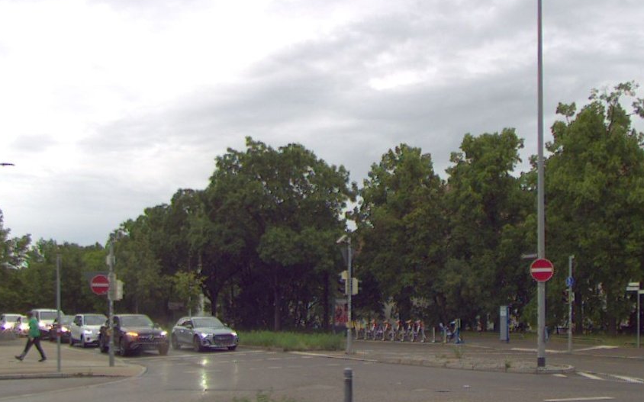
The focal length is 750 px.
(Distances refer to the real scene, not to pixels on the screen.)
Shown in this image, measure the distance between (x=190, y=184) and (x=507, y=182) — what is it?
88.6ft

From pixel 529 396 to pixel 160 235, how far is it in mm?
50297

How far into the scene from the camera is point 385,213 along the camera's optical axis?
50430mm

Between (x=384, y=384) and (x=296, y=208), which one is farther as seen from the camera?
(x=296, y=208)

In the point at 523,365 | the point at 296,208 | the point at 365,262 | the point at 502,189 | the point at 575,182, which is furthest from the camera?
the point at 365,262

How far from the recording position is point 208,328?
3106 centimetres

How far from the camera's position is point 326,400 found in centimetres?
1189

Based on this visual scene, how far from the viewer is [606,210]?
39557 mm

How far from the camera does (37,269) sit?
71533 millimetres

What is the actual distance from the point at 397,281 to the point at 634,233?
17.0 m

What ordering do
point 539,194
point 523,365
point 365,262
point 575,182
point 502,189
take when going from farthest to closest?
point 365,262 → point 502,189 → point 539,194 → point 575,182 → point 523,365

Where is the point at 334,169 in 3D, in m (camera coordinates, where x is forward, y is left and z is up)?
(54.00, -0.85, 2.06)

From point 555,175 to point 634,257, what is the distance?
6066mm

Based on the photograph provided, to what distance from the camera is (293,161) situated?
58448mm

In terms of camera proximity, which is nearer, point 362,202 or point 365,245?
point 365,245

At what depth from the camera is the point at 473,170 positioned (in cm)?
4702

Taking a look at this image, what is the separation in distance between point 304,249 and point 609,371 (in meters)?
32.7

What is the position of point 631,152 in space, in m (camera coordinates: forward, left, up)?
(40.22, -15.87, 2.27)

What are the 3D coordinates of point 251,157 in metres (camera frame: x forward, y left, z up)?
(53.17, 4.98, 2.89)

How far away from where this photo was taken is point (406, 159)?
54179 millimetres

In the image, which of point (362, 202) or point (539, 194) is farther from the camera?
point (362, 202)

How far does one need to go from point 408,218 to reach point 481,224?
5850 mm

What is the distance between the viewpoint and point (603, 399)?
1284 cm
